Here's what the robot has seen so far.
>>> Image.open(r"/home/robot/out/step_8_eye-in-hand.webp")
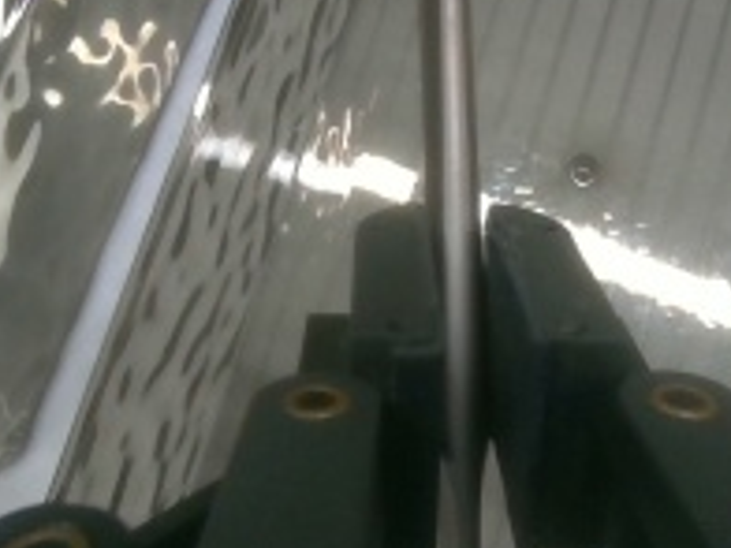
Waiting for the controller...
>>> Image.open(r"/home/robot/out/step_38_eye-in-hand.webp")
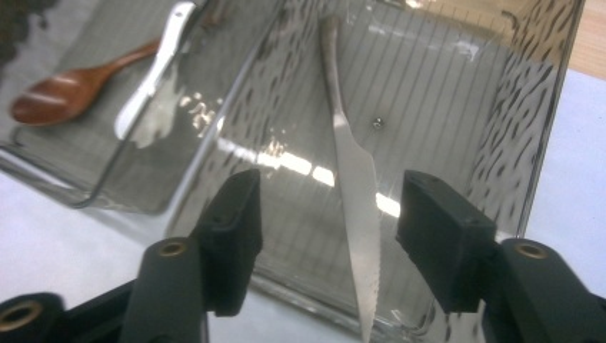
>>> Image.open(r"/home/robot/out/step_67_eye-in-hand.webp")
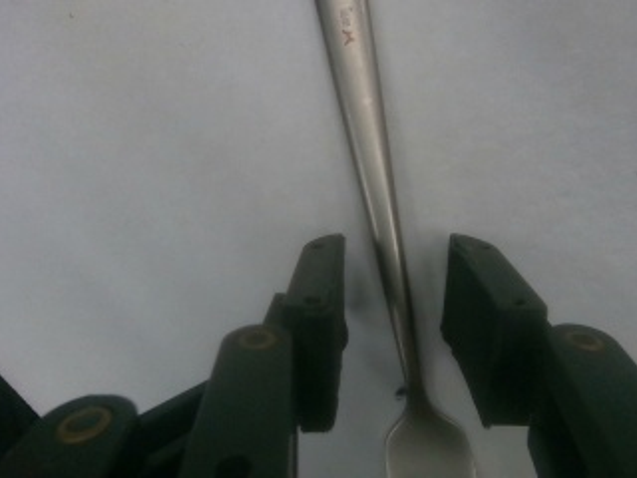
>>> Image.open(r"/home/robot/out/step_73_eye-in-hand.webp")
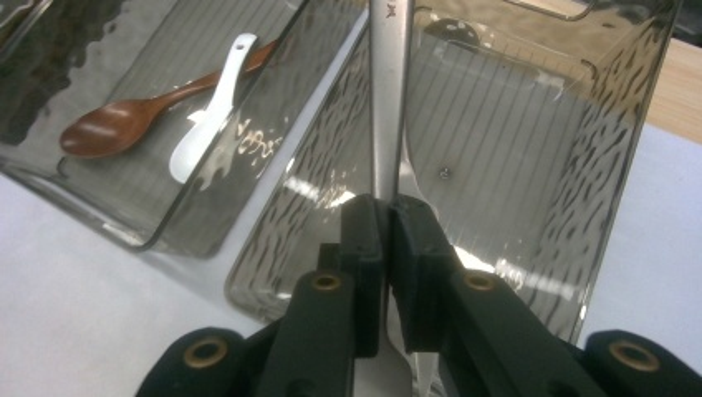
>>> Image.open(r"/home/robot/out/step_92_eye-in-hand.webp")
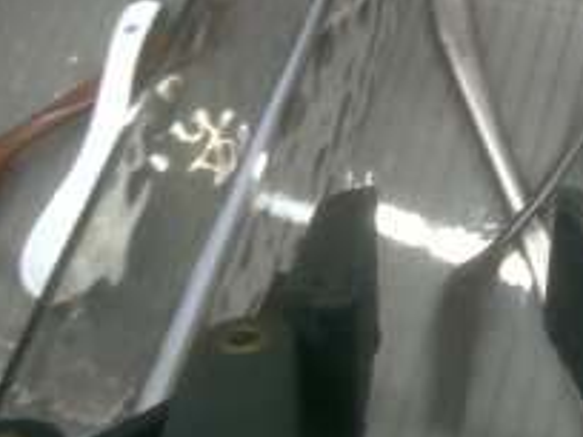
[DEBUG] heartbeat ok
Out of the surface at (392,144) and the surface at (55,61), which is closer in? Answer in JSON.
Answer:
{"value": "surface at (392,144)"}
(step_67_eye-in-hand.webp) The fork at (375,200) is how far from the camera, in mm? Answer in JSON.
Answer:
{"value_mm": 110}
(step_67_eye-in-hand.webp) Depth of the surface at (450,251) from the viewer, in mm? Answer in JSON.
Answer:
{"value_mm": 87}
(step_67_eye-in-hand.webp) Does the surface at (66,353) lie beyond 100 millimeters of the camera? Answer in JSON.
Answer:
{"value": true}
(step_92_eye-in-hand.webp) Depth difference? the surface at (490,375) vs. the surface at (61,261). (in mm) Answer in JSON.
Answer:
{"value_mm": 29}
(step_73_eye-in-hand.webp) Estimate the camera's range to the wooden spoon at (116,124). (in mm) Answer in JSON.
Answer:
{"value_mm": 259}
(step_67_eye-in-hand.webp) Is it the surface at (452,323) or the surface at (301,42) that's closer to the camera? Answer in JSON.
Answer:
{"value": "surface at (452,323)"}
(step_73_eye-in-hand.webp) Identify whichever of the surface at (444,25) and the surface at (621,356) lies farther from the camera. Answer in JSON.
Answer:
{"value": "surface at (444,25)"}
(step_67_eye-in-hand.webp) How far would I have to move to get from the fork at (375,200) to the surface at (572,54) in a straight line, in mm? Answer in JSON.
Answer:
{"value_mm": 59}
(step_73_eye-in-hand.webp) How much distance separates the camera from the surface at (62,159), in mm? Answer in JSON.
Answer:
{"value_mm": 277}
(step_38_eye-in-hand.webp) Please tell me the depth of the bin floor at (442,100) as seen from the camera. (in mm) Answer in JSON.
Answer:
{"value_mm": 234}
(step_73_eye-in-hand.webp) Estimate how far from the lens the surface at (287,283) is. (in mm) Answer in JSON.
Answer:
{"value_mm": 244}
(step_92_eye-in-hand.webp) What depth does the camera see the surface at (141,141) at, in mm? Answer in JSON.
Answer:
{"value_mm": 198}
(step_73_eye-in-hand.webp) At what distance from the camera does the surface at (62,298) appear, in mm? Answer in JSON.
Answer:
{"value_mm": 255}
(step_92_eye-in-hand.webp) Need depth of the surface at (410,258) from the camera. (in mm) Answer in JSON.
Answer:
{"value_mm": 233}
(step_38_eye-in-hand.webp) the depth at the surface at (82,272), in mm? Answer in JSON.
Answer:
{"value_mm": 227}
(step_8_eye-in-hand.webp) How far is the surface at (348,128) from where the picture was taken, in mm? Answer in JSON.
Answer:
{"value_mm": 223}
